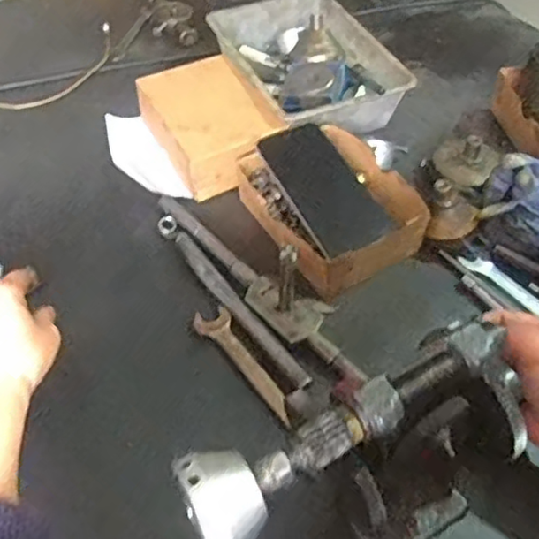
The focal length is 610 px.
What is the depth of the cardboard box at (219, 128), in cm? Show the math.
Edge pixels: (160, 71), (236, 187)
Real span across the line of sight ~ 16.0 cm
Span in pixels = sqrt((236 - 160)**2 + (187 - 71)**2) = 139 px
Distance = focal length * real span / span in pixels = 610 * 16.0 / 139 = 70.2 cm
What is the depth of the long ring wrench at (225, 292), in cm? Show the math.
Edge pixels: (160, 219), (304, 387)
Real span across the line of sight ~ 20.5 cm
Span in pixels = sqrt((304 - 160)**2 + (387 - 219)**2) = 221 px
Distance = focal length * real span / span in pixels = 610 * 20.5 / 221 = 56.6 cm
